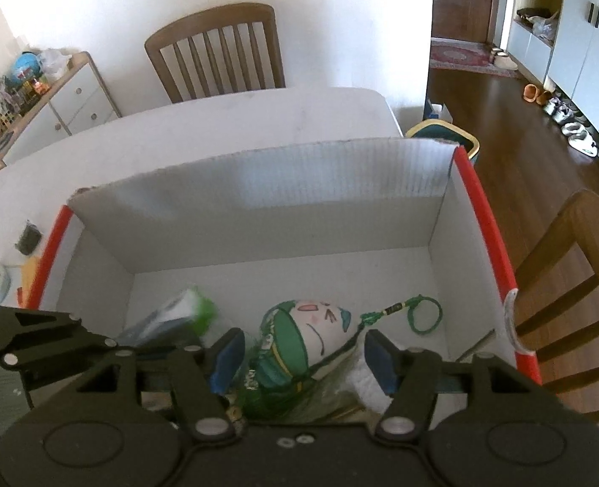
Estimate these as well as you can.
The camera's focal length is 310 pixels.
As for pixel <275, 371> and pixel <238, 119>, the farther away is pixel <238, 119>.
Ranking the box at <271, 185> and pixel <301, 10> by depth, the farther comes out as pixel <301, 10>.
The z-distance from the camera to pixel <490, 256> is 12.6 cm.
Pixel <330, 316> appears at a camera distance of 17.5 cm.
